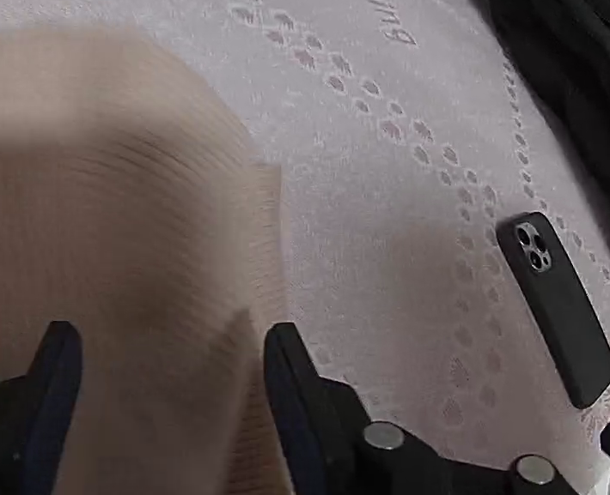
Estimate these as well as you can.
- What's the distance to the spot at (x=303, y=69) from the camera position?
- 33.6 cm.
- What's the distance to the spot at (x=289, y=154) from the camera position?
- 29.2 cm.
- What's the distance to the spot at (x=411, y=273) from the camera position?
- 29.7 cm.
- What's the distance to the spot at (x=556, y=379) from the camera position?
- 32.8 cm.
